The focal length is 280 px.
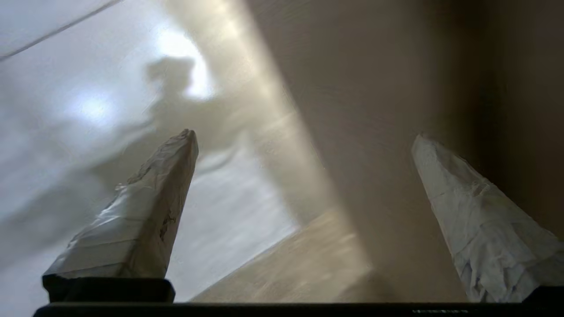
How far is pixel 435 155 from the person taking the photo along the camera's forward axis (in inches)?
4.05

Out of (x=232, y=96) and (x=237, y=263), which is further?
(x=237, y=263)

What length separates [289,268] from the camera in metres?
0.62

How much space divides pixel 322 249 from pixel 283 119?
0.29 m

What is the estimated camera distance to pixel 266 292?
0.61 metres

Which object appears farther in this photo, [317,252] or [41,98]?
[317,252]

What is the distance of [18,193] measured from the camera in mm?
514

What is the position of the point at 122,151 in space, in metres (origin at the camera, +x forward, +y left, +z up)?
(0.533, 0.302, 0.013)

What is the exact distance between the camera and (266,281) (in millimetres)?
623

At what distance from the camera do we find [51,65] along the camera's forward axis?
0.46 m

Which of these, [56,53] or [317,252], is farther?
[317,252]

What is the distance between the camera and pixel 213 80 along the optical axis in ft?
1.74

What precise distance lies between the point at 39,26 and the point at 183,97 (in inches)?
9.19

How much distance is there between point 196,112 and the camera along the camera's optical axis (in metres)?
0.54

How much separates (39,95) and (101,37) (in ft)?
0.47

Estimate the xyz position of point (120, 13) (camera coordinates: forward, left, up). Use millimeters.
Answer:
(462, 266, 237)

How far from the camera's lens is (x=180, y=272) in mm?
655

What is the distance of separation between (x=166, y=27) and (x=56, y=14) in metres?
0.16

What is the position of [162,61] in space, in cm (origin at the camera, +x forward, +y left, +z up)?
(50.0, 21.2, 17.1)

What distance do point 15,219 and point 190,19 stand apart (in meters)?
0.49

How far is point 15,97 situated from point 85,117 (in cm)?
10.1
